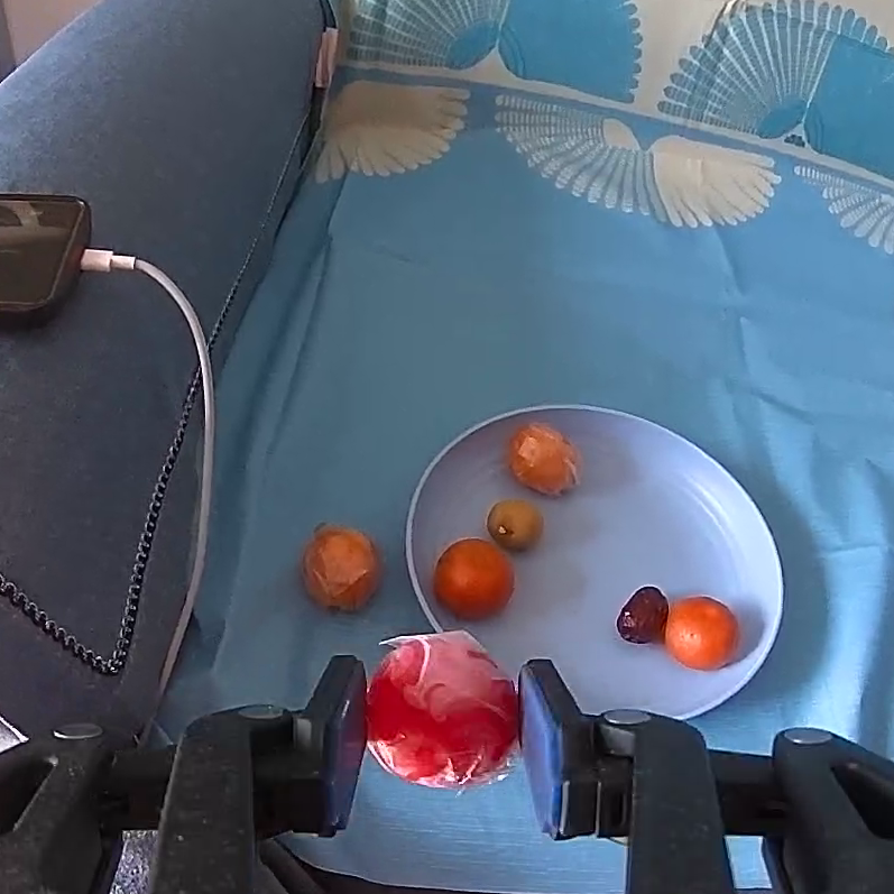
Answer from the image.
Grasp planning: width of the orange at (x=473, y=579)? No need to be exact. Use a full sentence.
Answer: Measured across, the orange at (x=473, y=579) comes to 0.04 metres.
Seen from the camera, which is farther off, the whole plate or the orange at (x=473, y=579)? Use a full sentence.
Answer: From the camera's viewpoint, the farther of the whole plate and the orange at (x=473, y=579) is the whole plate.
